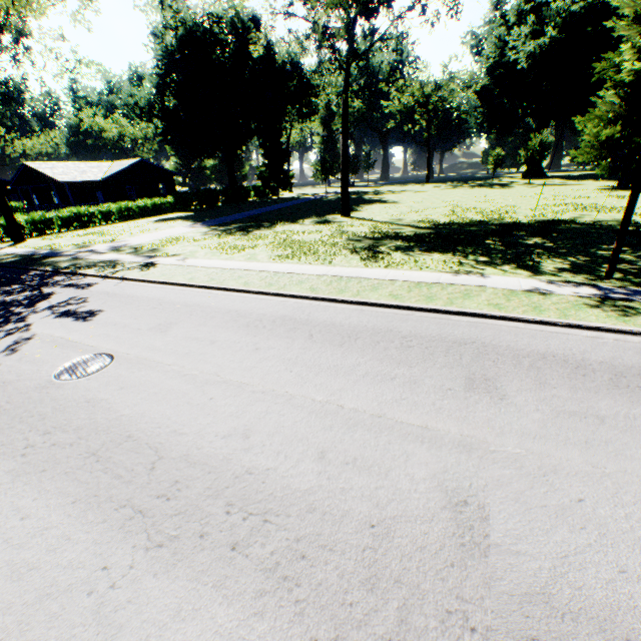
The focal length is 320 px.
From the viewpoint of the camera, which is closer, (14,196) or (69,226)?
(69,226)

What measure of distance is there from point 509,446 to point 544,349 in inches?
125

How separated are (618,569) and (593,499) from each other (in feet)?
2.49

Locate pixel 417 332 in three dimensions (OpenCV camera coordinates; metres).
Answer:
(2.30, 0.27, 7.62)

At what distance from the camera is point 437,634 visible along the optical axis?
2.71 meters

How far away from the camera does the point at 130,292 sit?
39.1 feet

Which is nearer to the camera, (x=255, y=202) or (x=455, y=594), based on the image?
(x=455, y=594)

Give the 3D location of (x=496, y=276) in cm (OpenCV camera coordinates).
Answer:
(574, -142, 1047)

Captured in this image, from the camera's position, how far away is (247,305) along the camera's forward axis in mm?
9906

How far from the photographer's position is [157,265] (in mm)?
15047

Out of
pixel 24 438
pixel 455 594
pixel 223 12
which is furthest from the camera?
pixel 223 12

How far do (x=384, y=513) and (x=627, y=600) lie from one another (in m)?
2.16

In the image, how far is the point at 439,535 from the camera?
3.42 metres

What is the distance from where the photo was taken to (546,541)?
3.29 m

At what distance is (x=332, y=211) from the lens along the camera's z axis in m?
30.8

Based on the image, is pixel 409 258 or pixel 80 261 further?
pixel 80 261

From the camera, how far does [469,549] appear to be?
10.7 ft

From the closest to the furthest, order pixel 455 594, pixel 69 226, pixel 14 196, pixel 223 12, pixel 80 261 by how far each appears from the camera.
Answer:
pixel 455 594 → pixel 80 261 → pixel 69 226 → pixel 223 12 → pixel 14 196

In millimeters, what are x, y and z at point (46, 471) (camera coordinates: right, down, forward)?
(-3906, 2149, 4570)

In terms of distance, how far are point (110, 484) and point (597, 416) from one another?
7.02 m

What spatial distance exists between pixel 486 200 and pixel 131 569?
3559 centimetres

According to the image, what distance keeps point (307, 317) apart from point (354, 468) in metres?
5.02

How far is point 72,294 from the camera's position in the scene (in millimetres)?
12156
